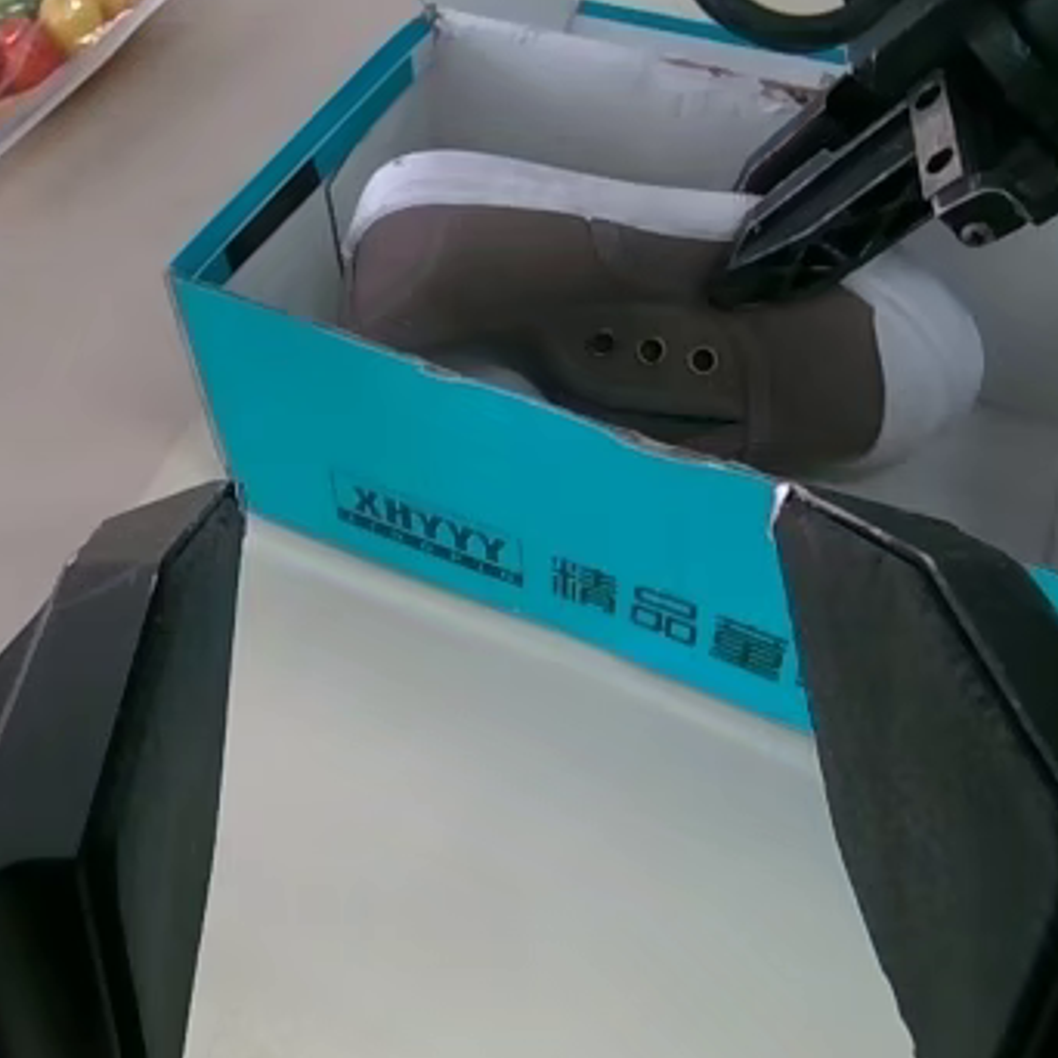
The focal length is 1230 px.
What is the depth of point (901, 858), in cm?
7.8
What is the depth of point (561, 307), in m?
0.268
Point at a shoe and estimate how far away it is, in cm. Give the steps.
Location: (524, 276)
Endpoints: (360, 204), (971, 408)
Span in the image = √((971 - 360)² + (408 - 204)²) = 644 px
Actual span ≈ 14.1 cm
Depth = focal length · actual span / span in the image = 1230 · 14.1 / 644 = 26.9 cm
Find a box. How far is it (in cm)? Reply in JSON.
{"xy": [567, 524], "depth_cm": 24.8}
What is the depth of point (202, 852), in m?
0.078
